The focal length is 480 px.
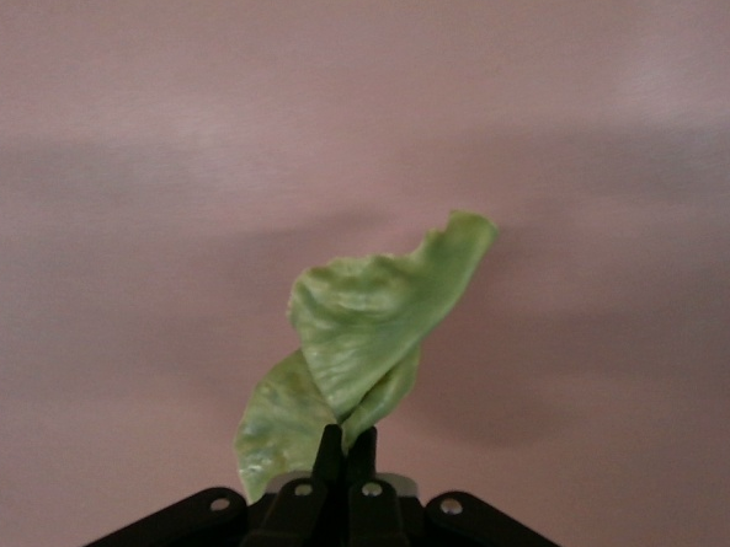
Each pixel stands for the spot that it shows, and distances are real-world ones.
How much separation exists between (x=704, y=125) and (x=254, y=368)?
265 millimetres

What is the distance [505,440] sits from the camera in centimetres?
27.0

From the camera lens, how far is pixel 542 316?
253 millimetres

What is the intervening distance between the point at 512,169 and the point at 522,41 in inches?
2.33

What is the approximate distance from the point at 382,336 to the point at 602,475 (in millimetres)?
197

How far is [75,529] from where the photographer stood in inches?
12.36

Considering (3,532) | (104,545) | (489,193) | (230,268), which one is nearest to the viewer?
(104,545)

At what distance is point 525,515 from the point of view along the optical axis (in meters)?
0.279

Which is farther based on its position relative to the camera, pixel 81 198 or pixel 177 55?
pixel 81 198

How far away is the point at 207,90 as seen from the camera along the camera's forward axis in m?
0.246

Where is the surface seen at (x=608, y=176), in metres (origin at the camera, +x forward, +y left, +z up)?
(0.235, -0.122, 0.049)

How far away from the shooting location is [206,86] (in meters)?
0.245

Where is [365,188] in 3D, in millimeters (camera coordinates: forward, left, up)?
(248, 0, 44)

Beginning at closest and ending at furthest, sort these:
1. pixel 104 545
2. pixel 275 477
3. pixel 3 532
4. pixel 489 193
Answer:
pixel 104 545
pixel 275 477
pixel 489 193
pixel 3 532

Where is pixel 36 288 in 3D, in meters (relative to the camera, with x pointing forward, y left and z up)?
(0.280, 0.190, -0.009)

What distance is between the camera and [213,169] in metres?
0.254

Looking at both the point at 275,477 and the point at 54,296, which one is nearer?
the point at 275,477

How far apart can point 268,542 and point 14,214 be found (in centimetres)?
26.8

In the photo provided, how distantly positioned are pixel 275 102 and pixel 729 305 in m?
0.258

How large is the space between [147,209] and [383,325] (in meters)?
0.168

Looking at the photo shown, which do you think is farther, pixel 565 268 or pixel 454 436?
pixel 454 436

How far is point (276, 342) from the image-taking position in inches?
10.65

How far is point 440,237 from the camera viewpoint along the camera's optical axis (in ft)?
0.567
